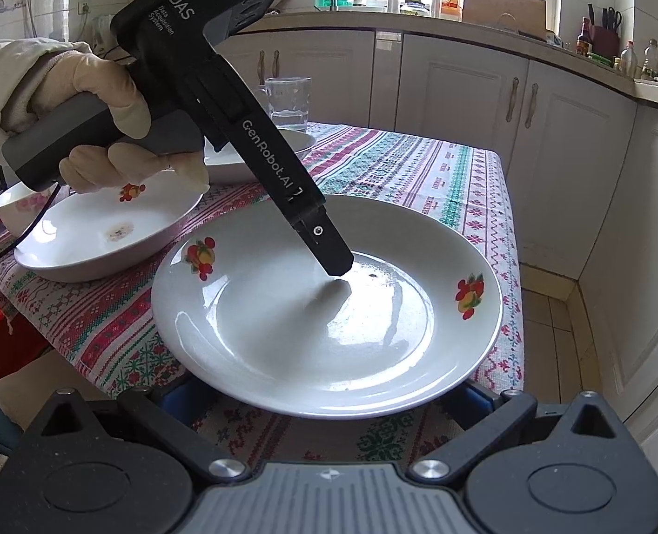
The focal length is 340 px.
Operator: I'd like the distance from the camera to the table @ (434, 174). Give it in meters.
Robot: 0.414 meters
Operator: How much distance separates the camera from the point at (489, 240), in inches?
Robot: 11.0 inches
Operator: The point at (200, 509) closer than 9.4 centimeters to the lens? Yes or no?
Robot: Yes
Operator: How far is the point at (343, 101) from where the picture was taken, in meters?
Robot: 1.063 meters
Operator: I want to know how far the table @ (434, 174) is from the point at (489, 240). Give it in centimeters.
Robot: 16.3 centimeters
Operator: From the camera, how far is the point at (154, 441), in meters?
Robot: 0.064 meters
